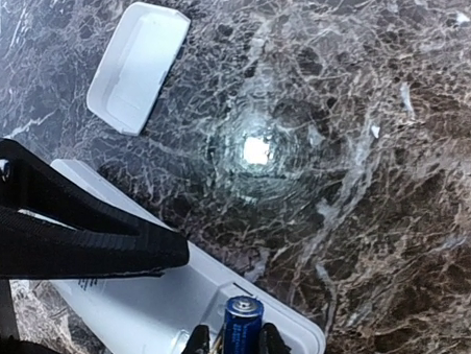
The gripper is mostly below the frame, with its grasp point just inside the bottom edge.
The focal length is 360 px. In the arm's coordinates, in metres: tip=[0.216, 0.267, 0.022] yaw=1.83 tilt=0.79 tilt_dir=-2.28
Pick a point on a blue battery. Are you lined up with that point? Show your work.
Blue battery: pixel (242, 324)
Spot straight below the gripper: (235, 339)
Gap right in the image ≈ 0.007 m
Gap up in the image ≈ 0.007 m
Image right, in the arm's axes = (cos(yaw), sin(yaw)) = (cos(1.83), sin(1.83)) = (-0.256, 0.967)
Image up, in the arm's axes = (-sin(yaw), cos(yaw)) = (-0.967, -0.256)
Move = gap right · image right + gap up · image up = 0.007 · (-0.256, 0.967) + 0.007 · (-0.967, -0.256) = (-0.009, 0.005) m
Target = tip + move = (0.216, 0.267) + (-0.009, 0.005) = (0.207, 0.272) m
Distance to move = √((-0.009)² + 0.005²) = 0.010 m
Lined up (within 0.02 m)? 0.010 < 0.02, so yes
